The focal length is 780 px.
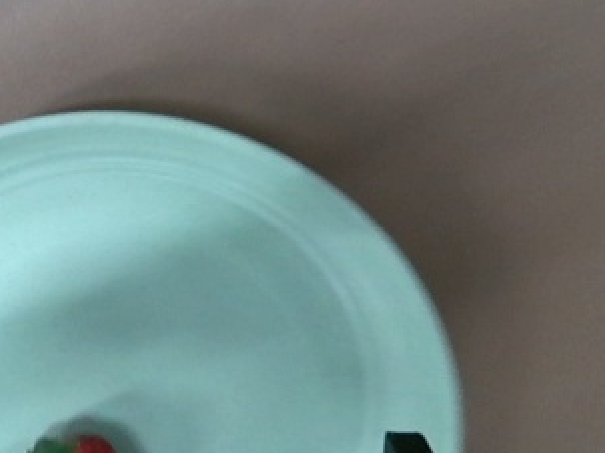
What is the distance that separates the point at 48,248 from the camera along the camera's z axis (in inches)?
8.76

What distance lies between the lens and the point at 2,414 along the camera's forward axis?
236mm

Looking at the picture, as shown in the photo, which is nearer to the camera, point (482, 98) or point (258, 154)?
point (258, 154)

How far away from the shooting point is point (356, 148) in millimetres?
234

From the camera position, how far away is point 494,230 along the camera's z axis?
24.8 cm

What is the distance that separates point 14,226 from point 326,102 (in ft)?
0.322

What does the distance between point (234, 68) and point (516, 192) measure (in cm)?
9.4

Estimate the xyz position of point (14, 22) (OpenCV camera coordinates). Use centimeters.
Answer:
(-8.2, -5.8, 20.8)

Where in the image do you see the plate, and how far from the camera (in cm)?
(220,248), 22.9 cm

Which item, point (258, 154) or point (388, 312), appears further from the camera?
point (388, 312)

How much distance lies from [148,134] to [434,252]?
0.319 feet

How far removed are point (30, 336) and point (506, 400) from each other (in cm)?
15.4

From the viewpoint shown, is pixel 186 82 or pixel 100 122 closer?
pixel 100 122

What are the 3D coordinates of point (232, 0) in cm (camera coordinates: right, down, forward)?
(-2.0, -6.4, 21.5)

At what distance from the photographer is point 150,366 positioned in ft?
0.783

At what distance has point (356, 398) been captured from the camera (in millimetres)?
247

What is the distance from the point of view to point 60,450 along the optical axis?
23.2 centimetres

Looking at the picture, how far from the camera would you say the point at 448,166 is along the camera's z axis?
0.240 meters
